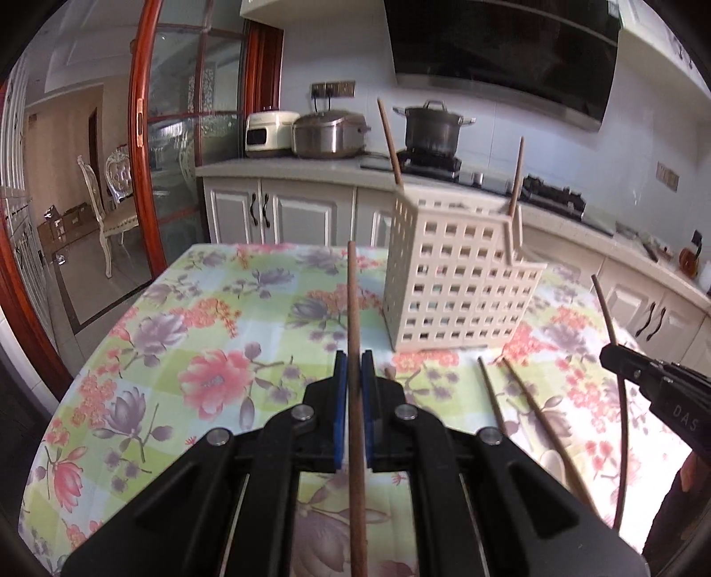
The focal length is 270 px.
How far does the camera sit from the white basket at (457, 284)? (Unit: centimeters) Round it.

22 cm, roughly.

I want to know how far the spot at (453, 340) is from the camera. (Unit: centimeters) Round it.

Depth: 26 cm.

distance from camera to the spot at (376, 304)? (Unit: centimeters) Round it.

About 34 cm.

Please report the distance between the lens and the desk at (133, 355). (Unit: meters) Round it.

Looks like 0.22 m.

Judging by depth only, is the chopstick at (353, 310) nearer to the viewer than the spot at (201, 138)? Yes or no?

Yes

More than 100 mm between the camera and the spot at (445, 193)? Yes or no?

Yes

